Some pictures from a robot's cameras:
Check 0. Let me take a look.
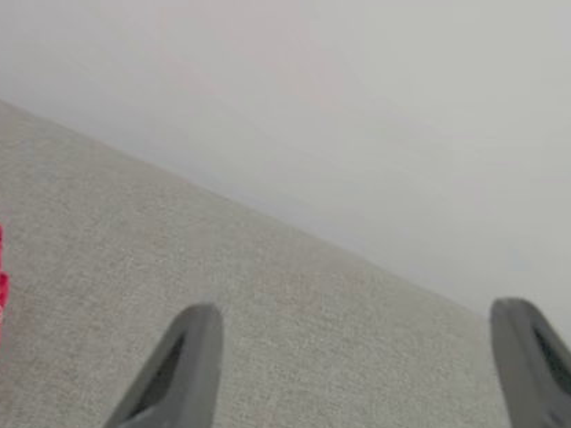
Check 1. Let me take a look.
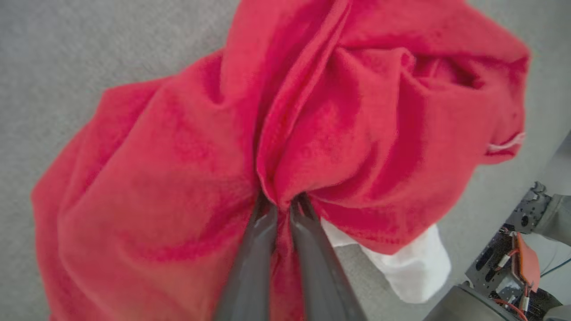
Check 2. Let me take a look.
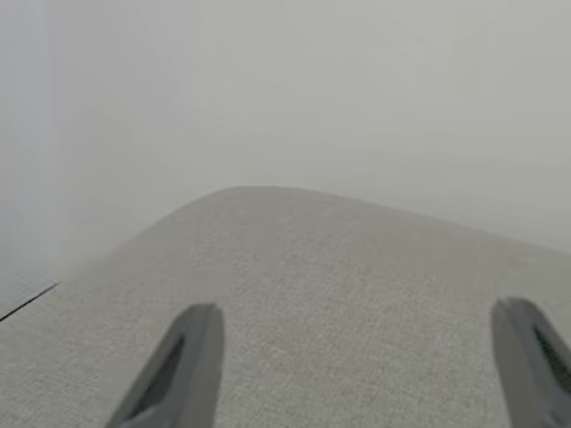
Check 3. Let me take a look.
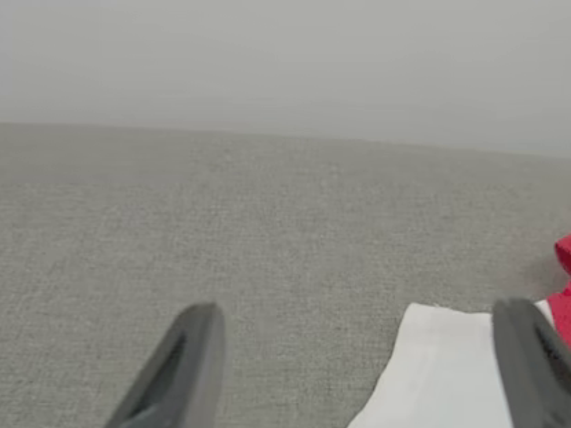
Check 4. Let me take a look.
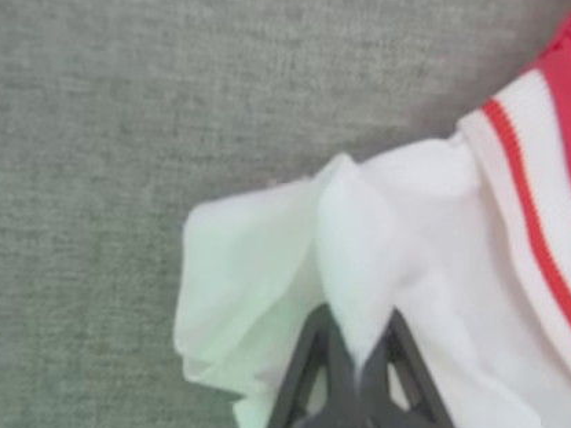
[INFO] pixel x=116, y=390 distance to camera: 12 cm
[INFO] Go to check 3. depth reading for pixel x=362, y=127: 64 cm
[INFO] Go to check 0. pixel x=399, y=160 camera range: 61 cm
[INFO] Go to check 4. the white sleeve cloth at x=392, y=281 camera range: 9 cm
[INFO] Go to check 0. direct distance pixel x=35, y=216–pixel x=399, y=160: 34 cm
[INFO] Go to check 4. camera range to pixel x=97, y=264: 12 cm
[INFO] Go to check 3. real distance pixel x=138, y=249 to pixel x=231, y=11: 30 cm
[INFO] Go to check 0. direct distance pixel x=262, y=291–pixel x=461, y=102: 29 cm
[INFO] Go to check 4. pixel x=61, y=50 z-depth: 12 cm
